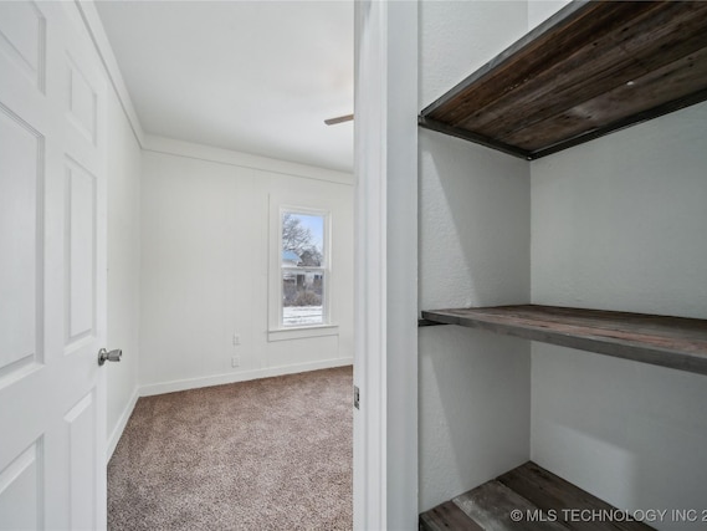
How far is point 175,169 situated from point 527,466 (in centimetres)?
360

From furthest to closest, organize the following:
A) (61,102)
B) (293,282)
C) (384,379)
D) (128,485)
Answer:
(293,282) → (128,485) → (61,102) → (384,379)

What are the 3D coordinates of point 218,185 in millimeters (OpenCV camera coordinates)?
(-1471, -861, 3418)

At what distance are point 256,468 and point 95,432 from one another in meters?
1.14

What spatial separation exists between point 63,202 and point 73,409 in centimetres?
63

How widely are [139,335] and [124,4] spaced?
263 cm

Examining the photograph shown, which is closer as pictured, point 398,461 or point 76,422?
point 398,461

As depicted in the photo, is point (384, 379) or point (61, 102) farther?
point (61, 102)

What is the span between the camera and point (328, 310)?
4142 millimetres

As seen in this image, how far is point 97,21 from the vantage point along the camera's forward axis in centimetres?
167

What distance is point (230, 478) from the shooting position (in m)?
1.88

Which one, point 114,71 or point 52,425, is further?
point 114,71

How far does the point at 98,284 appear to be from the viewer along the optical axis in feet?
3.77

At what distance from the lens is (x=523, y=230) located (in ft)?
3.36

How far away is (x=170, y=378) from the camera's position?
10.4ft

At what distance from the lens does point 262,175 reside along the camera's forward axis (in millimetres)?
3682

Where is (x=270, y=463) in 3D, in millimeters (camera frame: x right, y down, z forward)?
(-535, 1257, 2030)

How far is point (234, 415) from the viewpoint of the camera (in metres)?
2.69

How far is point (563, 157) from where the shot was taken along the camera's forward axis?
962 millimetres

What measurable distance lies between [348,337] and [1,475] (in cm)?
373

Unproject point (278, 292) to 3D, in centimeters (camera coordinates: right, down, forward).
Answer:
(-89, 32, 377)

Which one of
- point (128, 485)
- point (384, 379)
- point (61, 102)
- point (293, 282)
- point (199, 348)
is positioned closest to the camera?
point (384, 379)

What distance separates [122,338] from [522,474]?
274 cm
